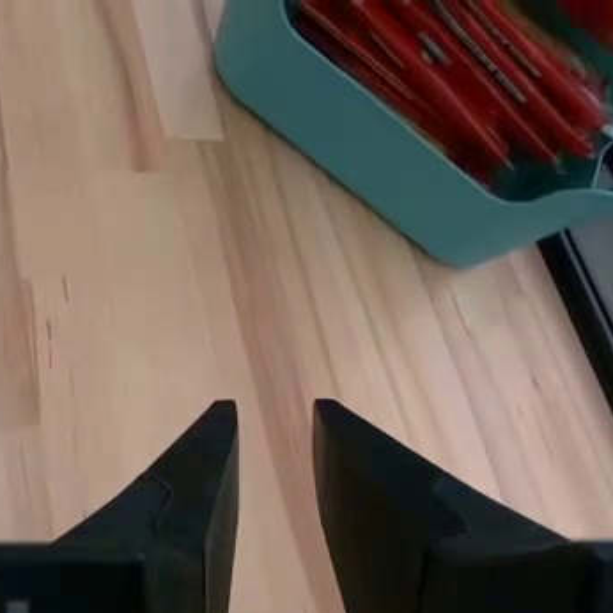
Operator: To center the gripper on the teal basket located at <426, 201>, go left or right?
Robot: right
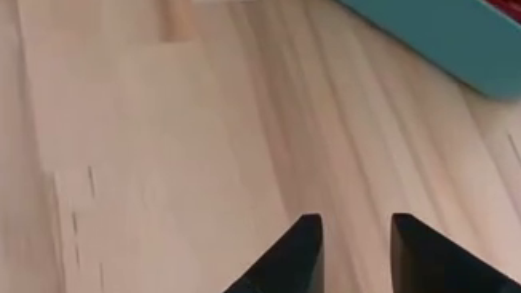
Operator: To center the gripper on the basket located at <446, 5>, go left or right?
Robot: right
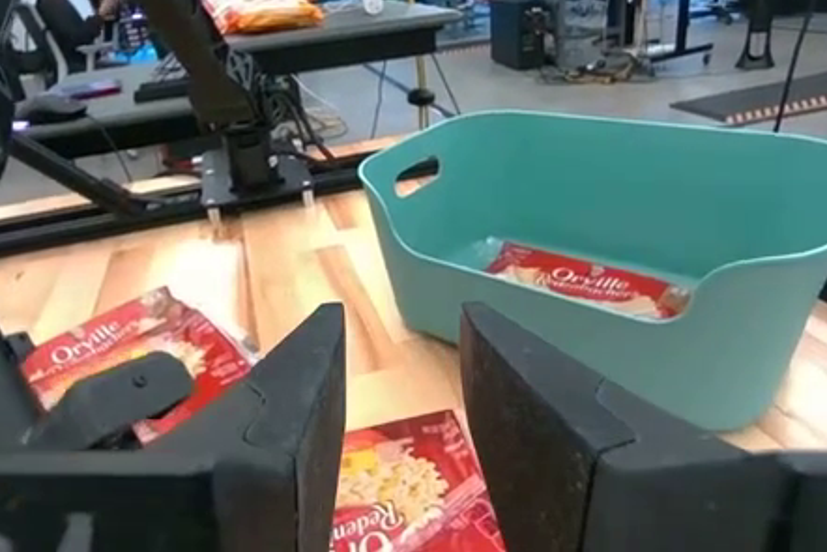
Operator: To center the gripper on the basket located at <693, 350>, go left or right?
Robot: right
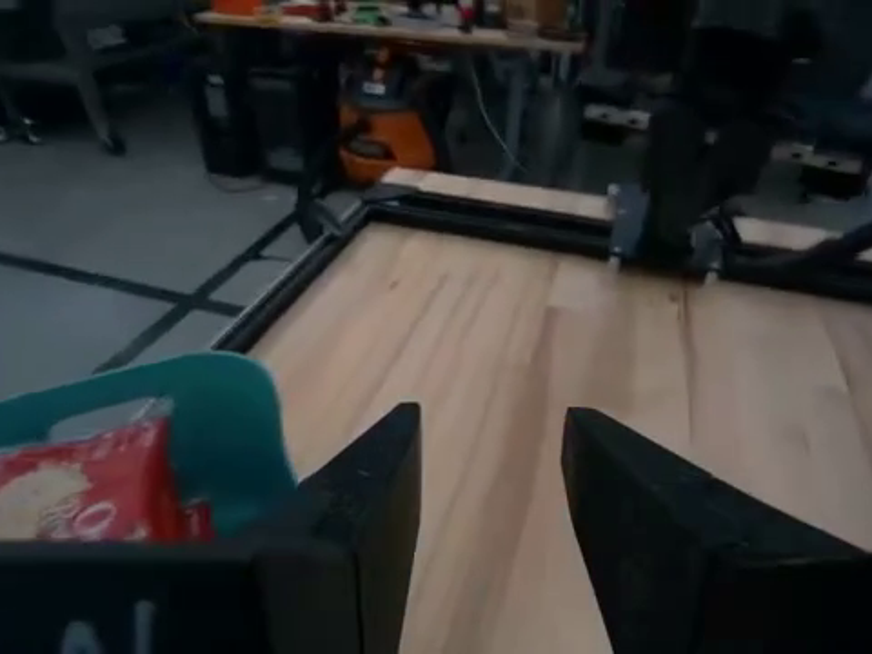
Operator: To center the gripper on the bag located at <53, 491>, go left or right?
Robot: left
